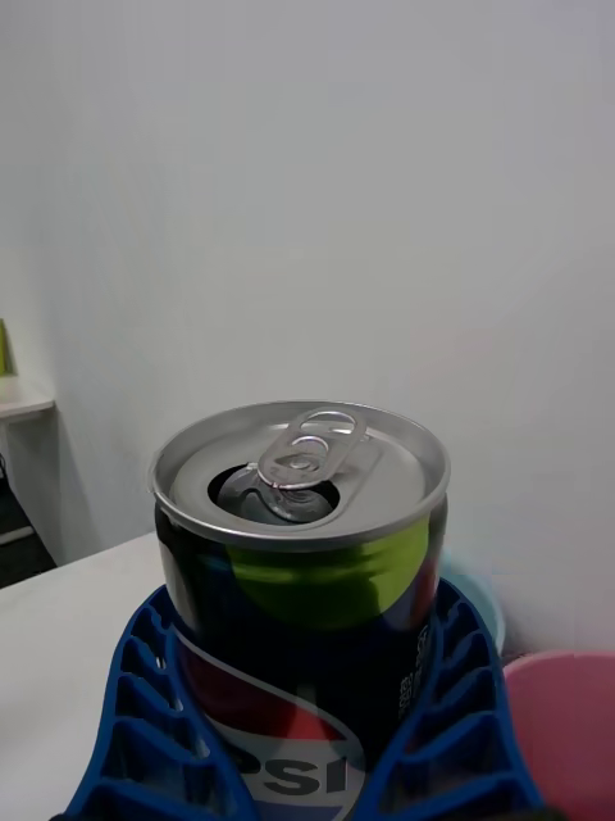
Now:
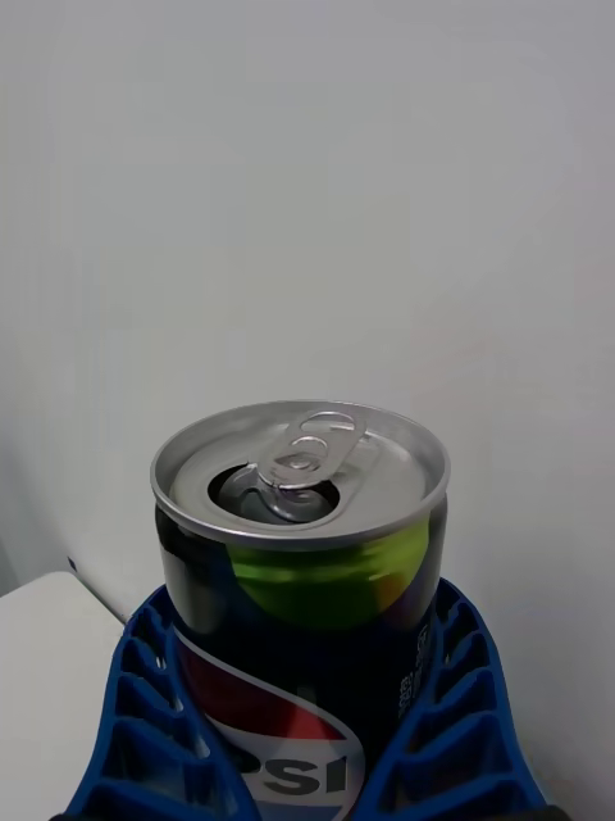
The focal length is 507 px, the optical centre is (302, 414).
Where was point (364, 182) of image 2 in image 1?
[417, 260]
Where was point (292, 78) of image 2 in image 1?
[384, 205]
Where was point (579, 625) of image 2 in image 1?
[519, 495]
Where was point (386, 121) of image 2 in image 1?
[429, 232]
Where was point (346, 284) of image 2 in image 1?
[405, 311]
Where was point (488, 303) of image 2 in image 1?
[475, 322]
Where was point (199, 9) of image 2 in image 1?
[335, 164]
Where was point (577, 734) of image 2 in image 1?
[519, 566]
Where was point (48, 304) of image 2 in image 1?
[194, 319]
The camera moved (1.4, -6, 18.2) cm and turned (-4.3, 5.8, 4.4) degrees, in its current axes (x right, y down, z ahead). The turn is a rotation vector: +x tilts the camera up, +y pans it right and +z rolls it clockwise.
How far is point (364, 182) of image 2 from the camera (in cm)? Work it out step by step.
In image 1: (417, 260)
Lens distortion: small
Without the rotation = (417, 260) rotated by (4.3, -5.8, -4.4) degrees = (353, 214)
Shift in y = 214 − 182 = 32 px
Pixels from centre = 214 − 414 = -200 px
Depth = (focal length × move down − pixels from centre × move ahead) / shift = (507 × (-6) − (-200) × 18.2) / 32 = (-3042 − (-3640)) / 32 = 598 / 32 = 18.7 cm
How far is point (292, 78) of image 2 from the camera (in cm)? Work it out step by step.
In image 1: (384, 205)
Lens distortion: small
Without the rotation = (384, 205) rotated by (4.3, -5.8, -4.4) degrees = (316, 157)
Shift in y = 157 − 78 = 79 px
Pixels from centre = 157 − 414 = -257 px
Depth = (focal length × move down − pixels from centre × move ahead) / shift = (507 × (-6) − (-257) × 18.2) / 79 = (-3042 − (-4677.4)) / 79 = 1635.4 / 79 = 20.7 cm
